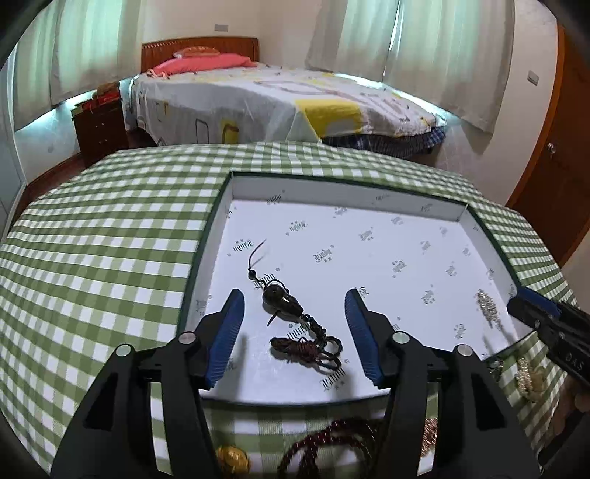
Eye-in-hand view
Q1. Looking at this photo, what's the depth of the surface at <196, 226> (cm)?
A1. about 21.3 centimetres

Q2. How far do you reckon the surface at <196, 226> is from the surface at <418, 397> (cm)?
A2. about 22.2 centimetres

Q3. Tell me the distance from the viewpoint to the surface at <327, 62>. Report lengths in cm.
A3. about 152.1 centimetres

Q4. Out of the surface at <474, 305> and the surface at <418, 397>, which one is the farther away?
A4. the surface at <474, 305>

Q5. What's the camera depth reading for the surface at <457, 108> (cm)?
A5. about 106.4 centimetres

